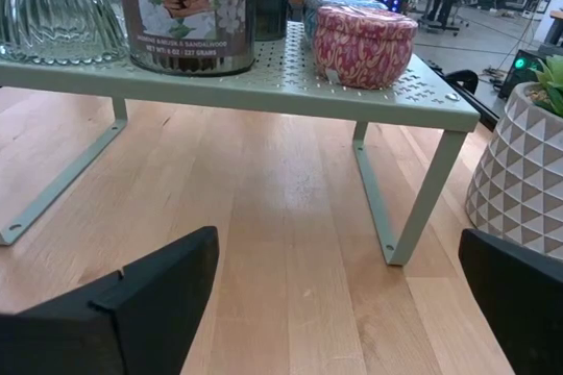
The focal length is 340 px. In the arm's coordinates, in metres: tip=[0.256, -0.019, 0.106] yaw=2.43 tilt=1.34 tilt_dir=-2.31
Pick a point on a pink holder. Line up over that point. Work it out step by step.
Pink holder: at (362, 43)
Going straight down, the gripper lands: below the picture
Gap right in the picture ≈ 0.012 m
Gap up in the picture ≈ 0.120 m
Picture right, in the arm's axes = (cos(yaw), sin(yaw)) = (cos(2.43), sin(2.43)) = (-0.757, 0.653)
Picture up, in the arm's axes = (-sin(yaw), cos(yaw)) = (-0.653, -0.757)
Move = gap right × picture right + gap up × picture up = 0.012 × (-0.757, 0.653) + 0.120 × (-0.653, -0.757) = (-0.087, -0.083) m
Target = tip + move = (0.256, -0.019) + (-0.087, -0.083) = (0.169, -0.102) m
Distance to move = √((-0.087)² + (-0.083)²) = 0.120 m
Lined up to begin with (within 0.02 m)? 0.120 ≥ 0.02, so no
